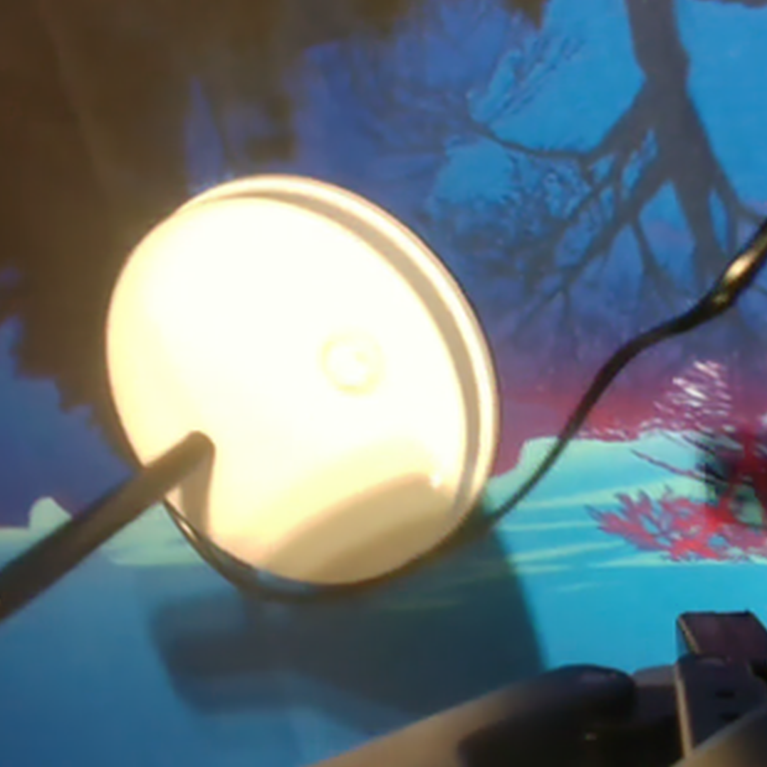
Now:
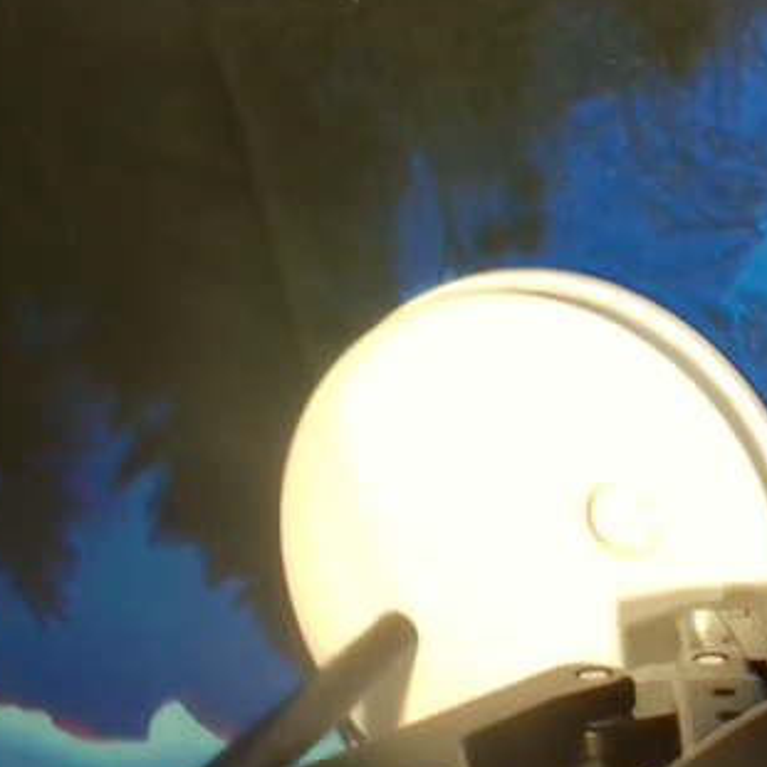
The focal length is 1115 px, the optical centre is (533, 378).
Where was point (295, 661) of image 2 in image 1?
[129, 464]
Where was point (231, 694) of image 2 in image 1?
[88, 490]
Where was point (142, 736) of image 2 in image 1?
[24, 524]
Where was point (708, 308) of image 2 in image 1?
[414, 210]
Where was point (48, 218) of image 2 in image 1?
out of view
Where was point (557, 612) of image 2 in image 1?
[309, 432]
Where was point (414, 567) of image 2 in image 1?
[208, 401]
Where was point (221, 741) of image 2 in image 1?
hidden
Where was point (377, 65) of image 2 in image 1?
[158, 7]
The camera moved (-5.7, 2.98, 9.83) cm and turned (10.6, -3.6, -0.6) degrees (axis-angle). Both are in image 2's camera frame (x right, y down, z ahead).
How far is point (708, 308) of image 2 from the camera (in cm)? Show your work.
Same point in image 1: (414, 210)
Lens distortion: small
Without the rotation = (414, 210) rotated by (-10.6, 3.6, 0.6) degrees = (486, 417)
Shift in x = 486 - 708 = -222 px
Pixels from centre = 486 - 533 = -47 px
Depth = (focal length × move right - pixels from centre × move ahead) / shift = (1115 × (-5.7) - (-47) × 9.83) / (-222) = (-6355.5 - (-462.01)) / (-222) = -5893.49 / (-222) = 26.5 cm
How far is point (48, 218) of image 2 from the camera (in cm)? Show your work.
Same point in image 1: out of view, so can't triangulate
Depth ≈ 35.1 cm
